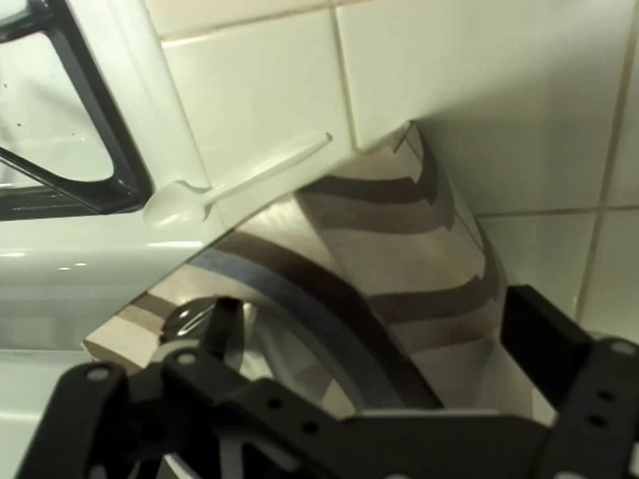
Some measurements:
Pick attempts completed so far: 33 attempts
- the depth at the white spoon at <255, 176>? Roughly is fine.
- Approx. 10 in.
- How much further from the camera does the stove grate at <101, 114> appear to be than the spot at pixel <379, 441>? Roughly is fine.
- Approx. 7 in.
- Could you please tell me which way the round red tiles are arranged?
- The tiles are not round and red; they are rectangular and off-white.
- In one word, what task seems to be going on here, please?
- Grasping
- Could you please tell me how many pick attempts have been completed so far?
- So far, 33 attempts have been completed.
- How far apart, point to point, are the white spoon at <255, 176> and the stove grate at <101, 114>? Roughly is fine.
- Approx. 4 in.
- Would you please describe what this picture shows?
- A black gripper is near a folded, striped card-like object, with a white plastic spoon, part of a white stove and a tiled surface in view.
